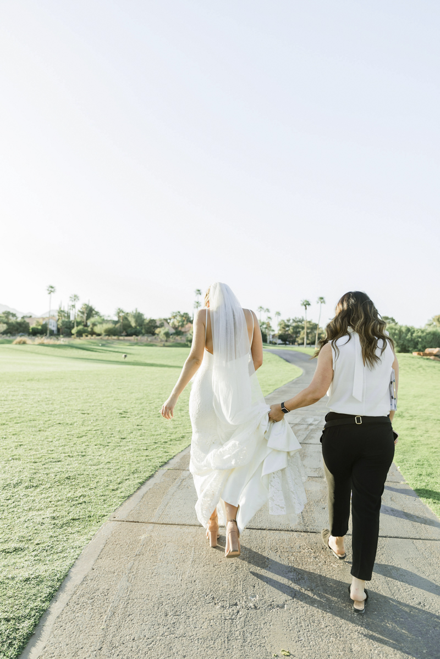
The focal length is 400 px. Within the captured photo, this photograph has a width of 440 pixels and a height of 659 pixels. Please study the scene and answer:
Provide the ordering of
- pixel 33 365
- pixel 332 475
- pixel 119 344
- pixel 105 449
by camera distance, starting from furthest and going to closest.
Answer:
pixel 119 344 > pixel 33 365 > pixel 105 449 > pixel 332 475

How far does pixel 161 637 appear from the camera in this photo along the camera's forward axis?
204 centimetres

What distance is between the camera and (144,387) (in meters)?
13.3

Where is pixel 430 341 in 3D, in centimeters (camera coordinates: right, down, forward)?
(2049, 115, 3862)

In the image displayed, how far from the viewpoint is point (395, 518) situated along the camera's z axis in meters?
3.58

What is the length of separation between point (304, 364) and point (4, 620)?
2928cm

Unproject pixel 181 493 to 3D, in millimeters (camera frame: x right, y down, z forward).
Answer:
(-388, 1649, 3980)

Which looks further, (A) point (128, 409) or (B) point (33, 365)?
(B) point (33, 365)

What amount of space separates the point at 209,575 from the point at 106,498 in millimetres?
1577

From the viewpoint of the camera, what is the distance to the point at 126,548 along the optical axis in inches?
114

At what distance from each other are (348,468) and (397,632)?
0.86 meters

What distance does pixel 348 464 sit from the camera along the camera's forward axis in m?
2.56

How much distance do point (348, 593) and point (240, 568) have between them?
2.32 feet

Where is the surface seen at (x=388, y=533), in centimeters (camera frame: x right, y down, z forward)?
(139, 169, 328)

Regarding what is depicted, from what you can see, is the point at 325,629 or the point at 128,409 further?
the point at 128,409

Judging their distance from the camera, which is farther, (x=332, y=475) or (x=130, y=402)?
(x=130, y=402)

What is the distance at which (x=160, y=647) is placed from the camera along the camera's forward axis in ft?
6.46

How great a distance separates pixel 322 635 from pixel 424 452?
4.86 m

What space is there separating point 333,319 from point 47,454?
4368 mm

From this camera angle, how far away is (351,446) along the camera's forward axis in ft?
8.15

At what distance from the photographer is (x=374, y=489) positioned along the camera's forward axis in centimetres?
243

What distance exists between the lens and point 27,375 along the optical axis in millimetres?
14711

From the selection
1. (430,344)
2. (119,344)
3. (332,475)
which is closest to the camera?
(332,475)
